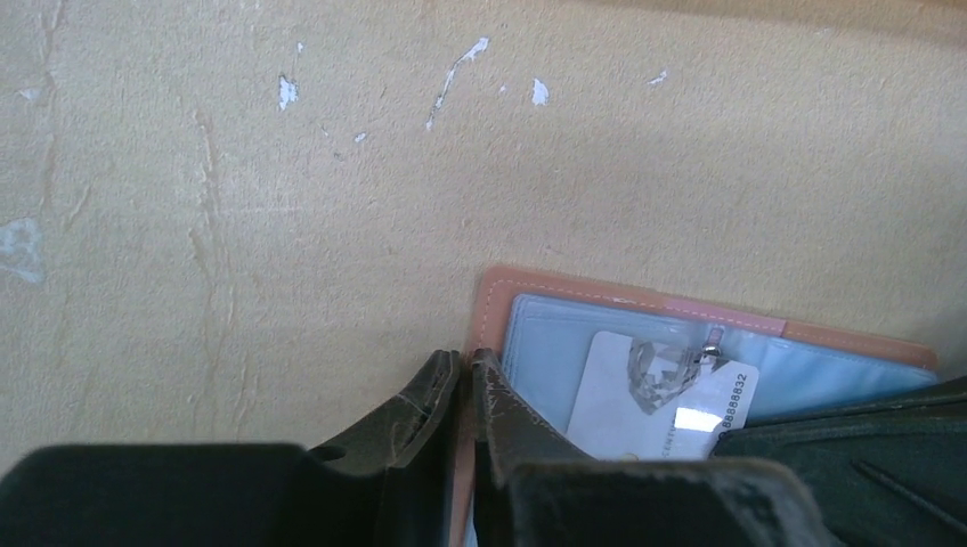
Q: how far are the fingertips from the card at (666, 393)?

The card at (666, 393) is 65 millimetres away.

